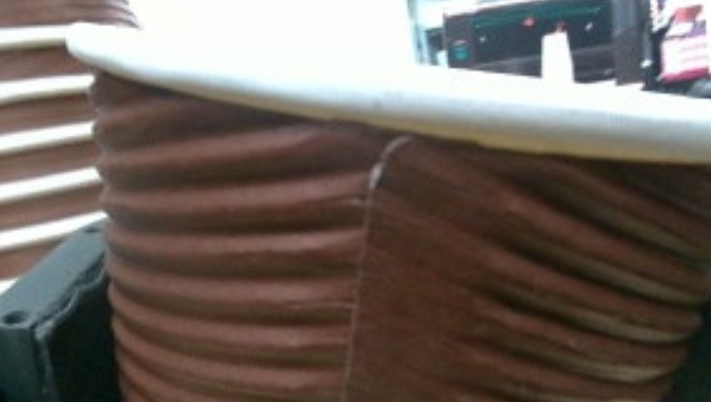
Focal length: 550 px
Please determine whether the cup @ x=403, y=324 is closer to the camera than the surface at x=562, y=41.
Yes.

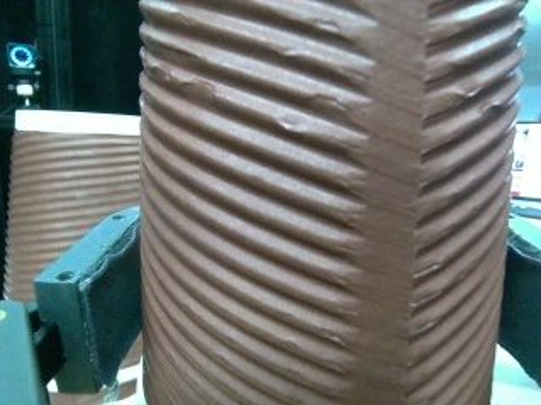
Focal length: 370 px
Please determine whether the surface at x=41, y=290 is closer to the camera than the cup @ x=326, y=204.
No.

